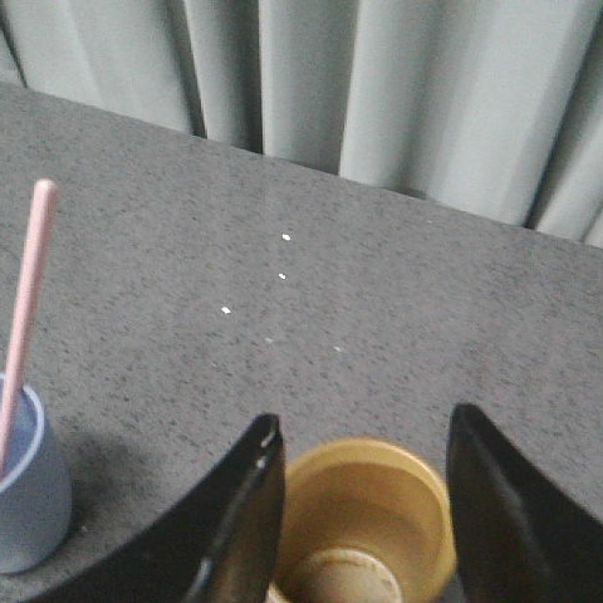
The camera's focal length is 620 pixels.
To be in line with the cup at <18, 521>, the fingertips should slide 17 centimeters left.
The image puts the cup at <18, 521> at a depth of 29 centimeters.
